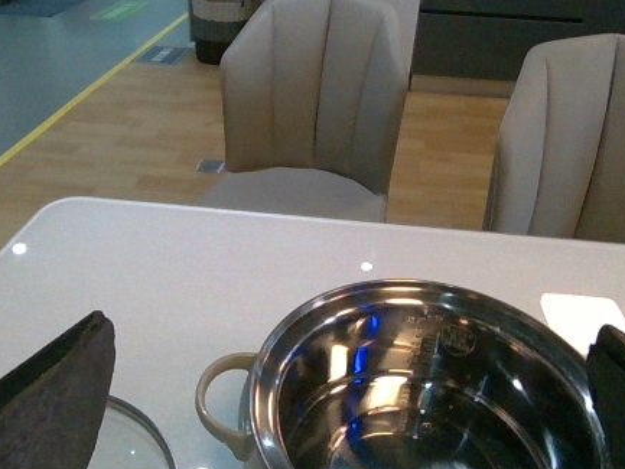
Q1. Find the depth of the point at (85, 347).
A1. Approx. 8.8 cm.

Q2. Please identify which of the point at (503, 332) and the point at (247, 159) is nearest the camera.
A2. The point at (503, 332).

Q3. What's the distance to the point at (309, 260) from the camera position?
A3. Approx. 73.8 cm.

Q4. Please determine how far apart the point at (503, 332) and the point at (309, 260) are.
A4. Approx. 33.7 cm.

